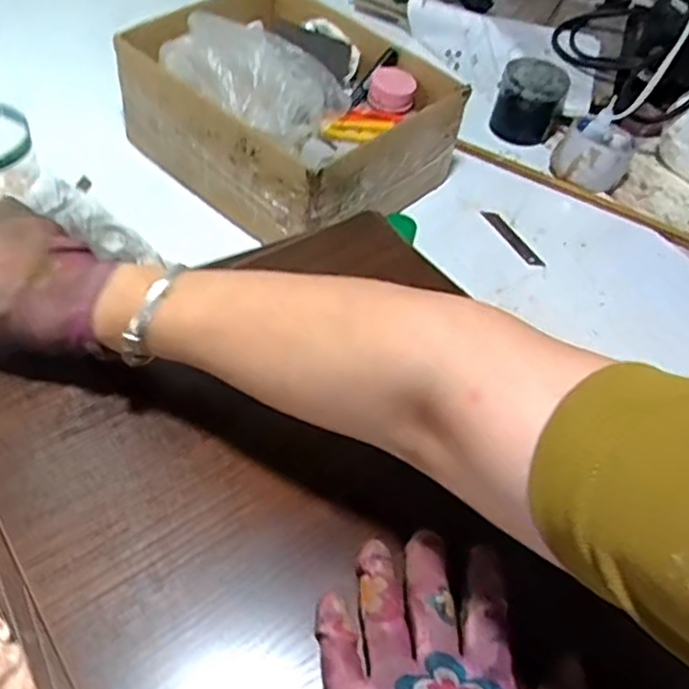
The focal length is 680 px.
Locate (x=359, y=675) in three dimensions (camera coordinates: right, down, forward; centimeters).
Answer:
(0.7, 15.0, 30.2)

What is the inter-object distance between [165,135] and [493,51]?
1.791 ft

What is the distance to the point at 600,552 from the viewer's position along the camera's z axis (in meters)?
0.233

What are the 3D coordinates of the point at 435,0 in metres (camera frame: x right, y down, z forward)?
(0.143, -0.544, 1.128)

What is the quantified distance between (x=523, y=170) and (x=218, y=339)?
67.7cm

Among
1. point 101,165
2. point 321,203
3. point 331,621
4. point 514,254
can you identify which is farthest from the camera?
point 101,165

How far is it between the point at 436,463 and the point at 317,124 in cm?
52.7

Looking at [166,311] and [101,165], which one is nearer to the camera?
[166,311]

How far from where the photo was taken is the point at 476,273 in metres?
0.776

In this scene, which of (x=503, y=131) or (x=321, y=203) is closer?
(x=321, y=203)

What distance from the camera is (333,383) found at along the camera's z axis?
1.049 feet

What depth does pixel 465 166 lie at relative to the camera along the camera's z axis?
922 mm

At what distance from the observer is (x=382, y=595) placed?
13.00 inches

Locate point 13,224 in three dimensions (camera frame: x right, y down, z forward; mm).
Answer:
(-200, -73, 407)

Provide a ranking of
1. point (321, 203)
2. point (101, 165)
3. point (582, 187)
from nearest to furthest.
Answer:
point (321, 203) → point (582, 187) → point (101, 165)

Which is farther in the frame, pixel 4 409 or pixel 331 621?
pixel 4 409

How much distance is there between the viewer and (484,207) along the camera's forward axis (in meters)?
0.859

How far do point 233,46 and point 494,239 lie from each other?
360 mm

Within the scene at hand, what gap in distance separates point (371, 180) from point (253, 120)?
0.466 ft

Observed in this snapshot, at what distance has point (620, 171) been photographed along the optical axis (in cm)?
91.0

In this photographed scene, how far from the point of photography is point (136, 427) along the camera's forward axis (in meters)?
0.408

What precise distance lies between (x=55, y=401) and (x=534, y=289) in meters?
0.530

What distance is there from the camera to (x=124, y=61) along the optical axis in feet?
2.556
